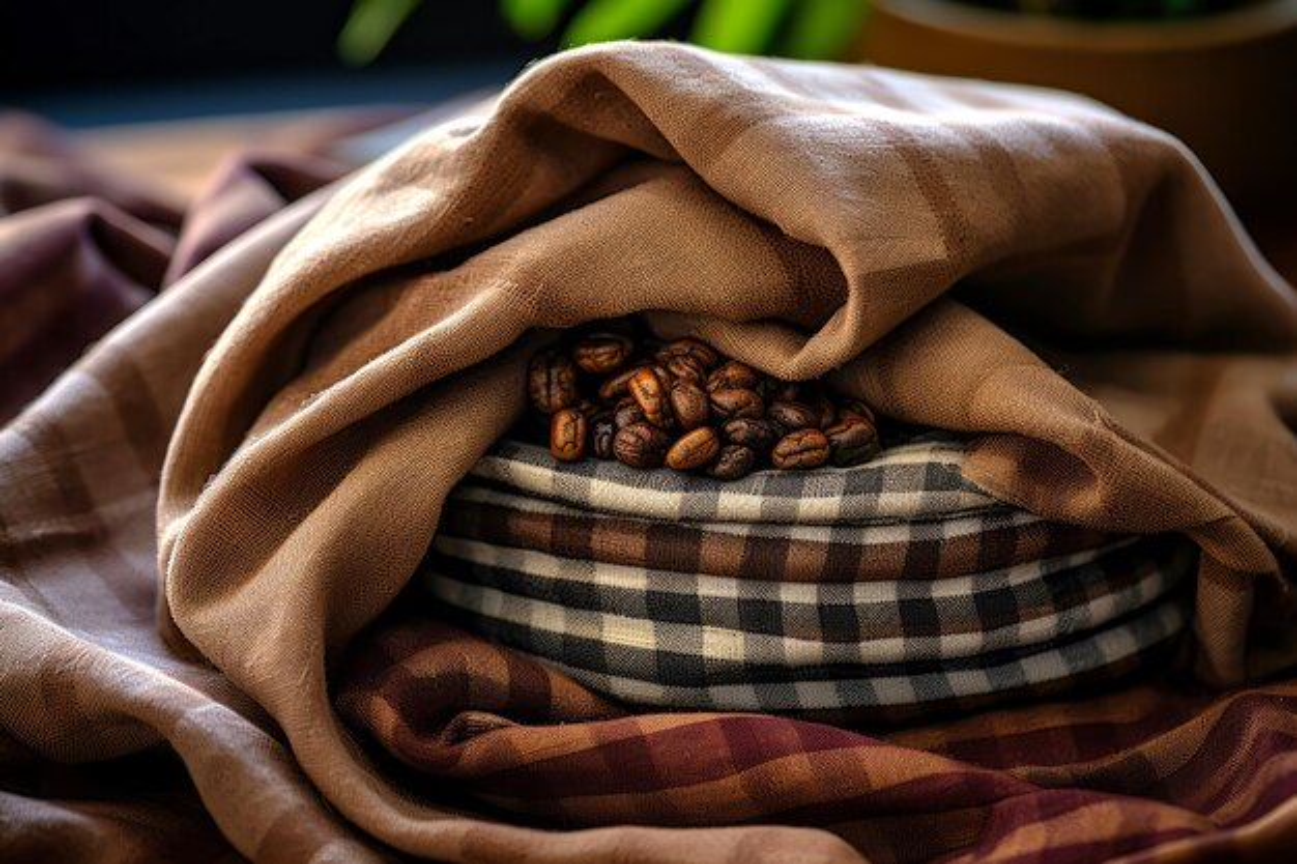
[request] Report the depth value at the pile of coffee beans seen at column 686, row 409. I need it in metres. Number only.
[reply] 0.65
